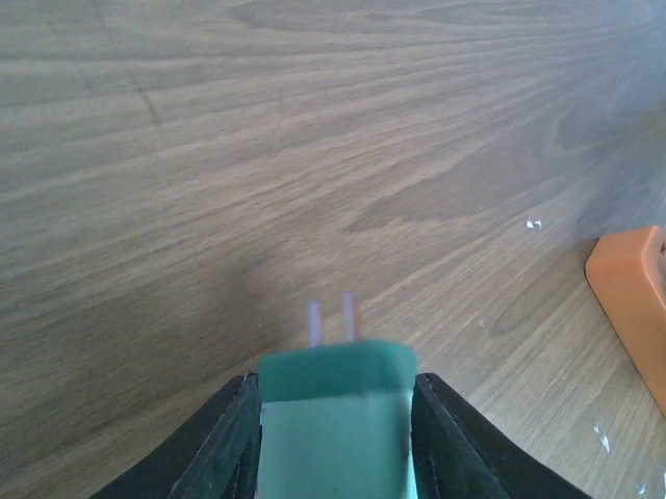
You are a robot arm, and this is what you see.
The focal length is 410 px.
[request] If the prong seen at 315,322 and the orange power strip seen at 625,267 traded places in a tray, with the orange power strip seen at 625,267 moving to where the prong seen at 315,322 is, which way in the image would the orange power strip seen at 625,267 move, right or left?
[reply] Left.
[request] If someone said the orange power strip seen at 625,267 is farther from the camera than the prong seen at 315,322, would they be wrong or right?
[reply] Right.
[request] Were both items moved onto the same ray from the camera without changing their distances, which would be the occluded one, the orange power strip seen at 625,267 or the prong seen at 315,322?
[reply] The orange power strip.
[request] Which side of the orange power strip seen at 625,267, left or right in the camera view, faces away from the prong seen at 315,322?
[reply] Right.
